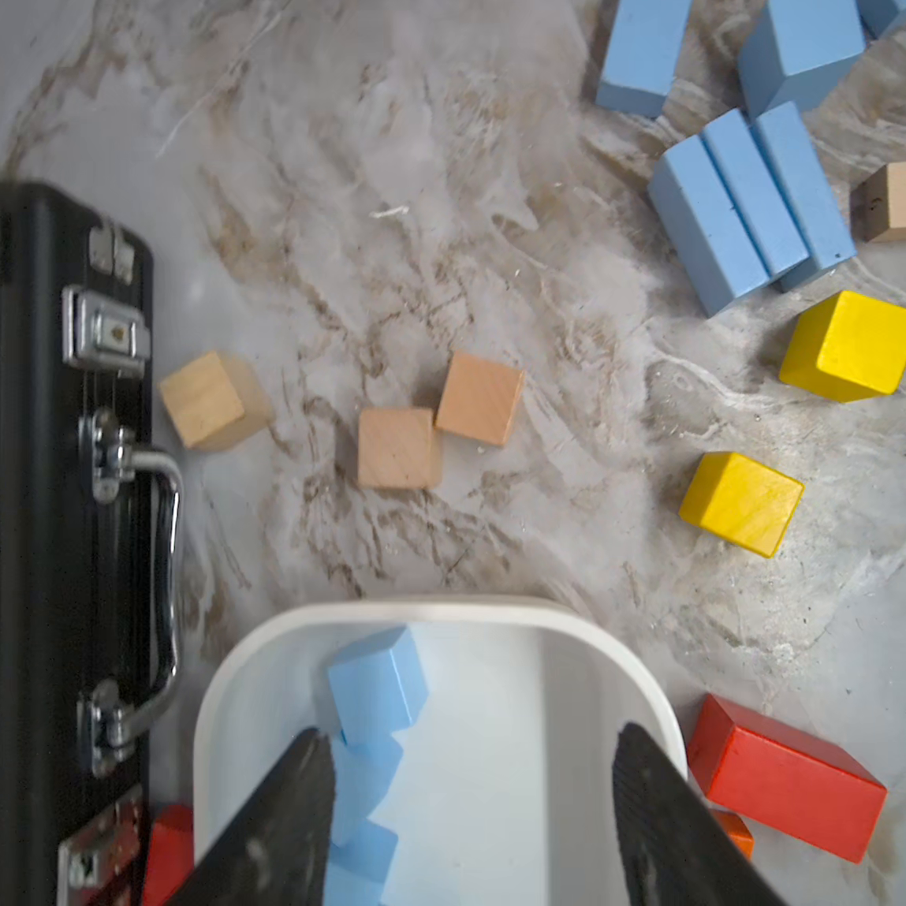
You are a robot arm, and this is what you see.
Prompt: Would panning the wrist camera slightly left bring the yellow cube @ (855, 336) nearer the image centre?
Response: no

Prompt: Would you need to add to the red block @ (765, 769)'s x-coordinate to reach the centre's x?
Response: no

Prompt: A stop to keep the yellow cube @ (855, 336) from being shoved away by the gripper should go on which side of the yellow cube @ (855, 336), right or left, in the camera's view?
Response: right

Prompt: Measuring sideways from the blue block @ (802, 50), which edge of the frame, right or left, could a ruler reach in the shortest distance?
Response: right

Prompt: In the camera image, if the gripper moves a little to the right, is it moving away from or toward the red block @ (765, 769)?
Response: toward

